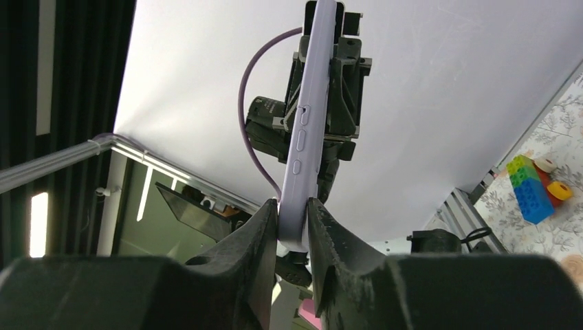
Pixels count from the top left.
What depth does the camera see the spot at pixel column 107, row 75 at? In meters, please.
Roughly 2.293m.
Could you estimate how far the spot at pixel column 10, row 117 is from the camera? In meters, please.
Roughly 1.714m from the viewpoint.
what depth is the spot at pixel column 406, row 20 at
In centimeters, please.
It's about 62.4cm away.
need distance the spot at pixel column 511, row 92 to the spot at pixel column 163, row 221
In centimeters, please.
It's about 319.7cm.
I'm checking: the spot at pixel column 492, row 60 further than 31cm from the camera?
Yes.
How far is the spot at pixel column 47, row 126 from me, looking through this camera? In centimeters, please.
Approximately 193.7cm.
